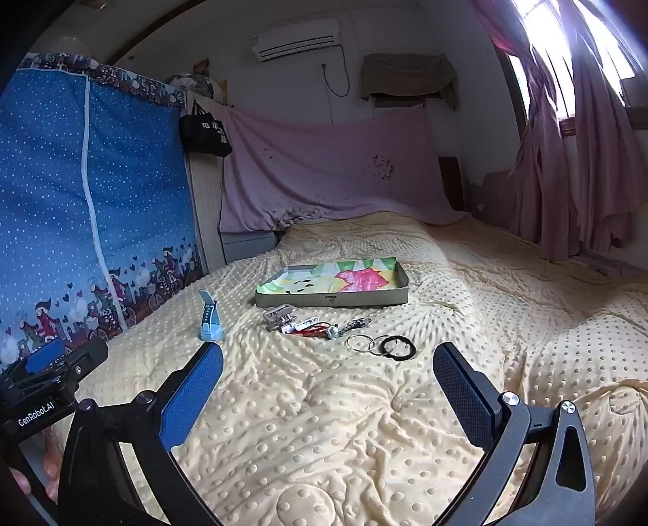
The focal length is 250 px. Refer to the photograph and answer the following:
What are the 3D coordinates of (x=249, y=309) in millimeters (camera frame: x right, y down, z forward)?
(-174, 83, 546)

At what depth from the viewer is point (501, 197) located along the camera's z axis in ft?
3.94

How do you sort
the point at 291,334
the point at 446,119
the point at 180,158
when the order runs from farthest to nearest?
the point at 446,119
the point at 180,158
the point at 291,334

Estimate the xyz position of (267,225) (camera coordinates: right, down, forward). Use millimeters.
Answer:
(-387, -318, 1606)

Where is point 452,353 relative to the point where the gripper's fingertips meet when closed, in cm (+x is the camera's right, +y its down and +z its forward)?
(5.1, -0.3, -4.0)

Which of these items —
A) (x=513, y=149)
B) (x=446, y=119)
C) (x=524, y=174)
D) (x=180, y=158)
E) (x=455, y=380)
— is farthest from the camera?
(x=446, y=119)

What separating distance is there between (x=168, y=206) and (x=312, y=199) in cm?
95.6

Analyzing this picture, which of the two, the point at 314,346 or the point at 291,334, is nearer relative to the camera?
the point at 314,346

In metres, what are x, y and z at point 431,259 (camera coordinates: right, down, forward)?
(0.350, -0.043, 0.771)

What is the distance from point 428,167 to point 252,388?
1938 millimetres

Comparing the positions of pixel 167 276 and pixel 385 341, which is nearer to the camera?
pixel 385 341

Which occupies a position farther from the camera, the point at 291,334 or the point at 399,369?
the point at 291,334

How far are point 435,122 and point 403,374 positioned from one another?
2.06 meters

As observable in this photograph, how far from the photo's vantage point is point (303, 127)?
177.9 centimetres

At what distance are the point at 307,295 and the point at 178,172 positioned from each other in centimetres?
120.1

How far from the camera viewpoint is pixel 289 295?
0.53 metres

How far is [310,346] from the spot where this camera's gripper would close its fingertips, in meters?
0.27

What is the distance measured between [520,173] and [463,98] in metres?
0.96

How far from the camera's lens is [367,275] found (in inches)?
27.37

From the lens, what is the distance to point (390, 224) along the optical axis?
1392mm

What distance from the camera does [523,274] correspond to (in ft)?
2.12

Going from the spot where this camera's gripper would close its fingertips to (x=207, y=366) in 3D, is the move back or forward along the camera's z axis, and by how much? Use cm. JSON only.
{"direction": "back", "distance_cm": 3.8}

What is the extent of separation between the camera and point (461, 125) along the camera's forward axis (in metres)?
1.49

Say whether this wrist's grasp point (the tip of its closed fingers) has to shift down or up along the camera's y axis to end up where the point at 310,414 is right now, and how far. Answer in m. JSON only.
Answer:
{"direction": "down", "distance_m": 0.123}

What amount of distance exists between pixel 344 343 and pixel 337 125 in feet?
6.28

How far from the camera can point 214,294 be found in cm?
62.3

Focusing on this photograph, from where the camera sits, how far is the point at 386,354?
346 mm
